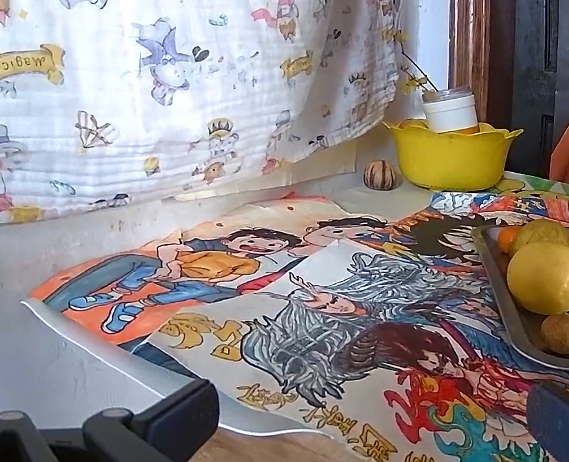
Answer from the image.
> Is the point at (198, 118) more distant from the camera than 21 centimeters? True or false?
true
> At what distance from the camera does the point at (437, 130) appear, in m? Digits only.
0.697
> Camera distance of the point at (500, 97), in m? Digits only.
0.952
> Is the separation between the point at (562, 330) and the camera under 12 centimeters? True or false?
false
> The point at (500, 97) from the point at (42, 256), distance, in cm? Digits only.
93.9
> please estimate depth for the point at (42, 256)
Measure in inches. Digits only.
14.9
